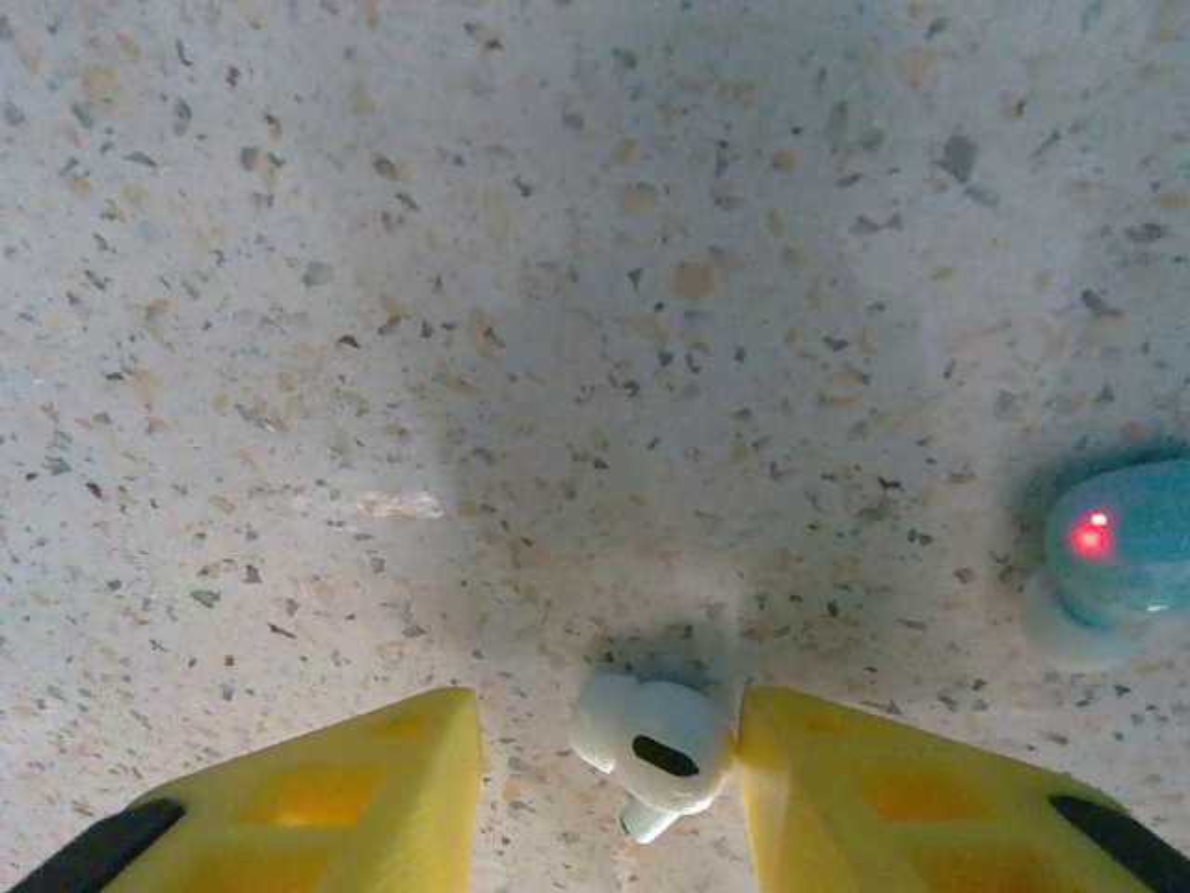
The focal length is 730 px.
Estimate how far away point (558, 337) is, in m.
0.081
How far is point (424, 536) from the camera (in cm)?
9.5
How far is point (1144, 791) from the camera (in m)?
0.096
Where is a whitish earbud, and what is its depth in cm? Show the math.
Location: (659, 735)
Edge pixels: (613, 675), (698, 811)
Size in pixels = √((698 - 613)² + (811 - 675)²) = 160 px
Real size ≈ 2.0 cm
Distance = focal length × real size / size in pixels = 730 × 2.0 / 160 = 9.1 cm
